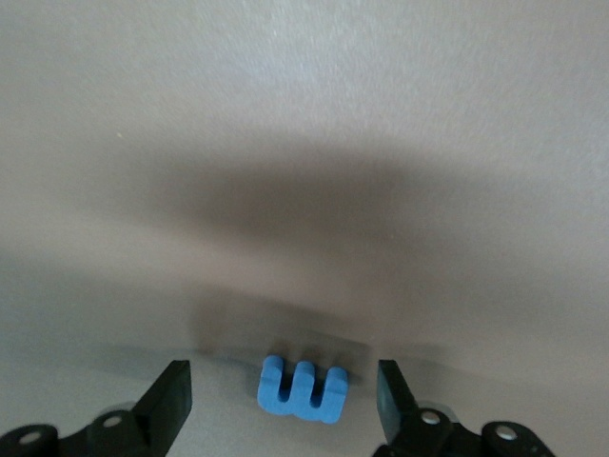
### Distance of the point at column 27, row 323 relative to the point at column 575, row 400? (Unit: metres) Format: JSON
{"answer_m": 0.237}

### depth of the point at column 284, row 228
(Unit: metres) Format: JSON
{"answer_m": 0.138}

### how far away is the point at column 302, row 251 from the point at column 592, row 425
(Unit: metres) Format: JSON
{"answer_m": 0.153}

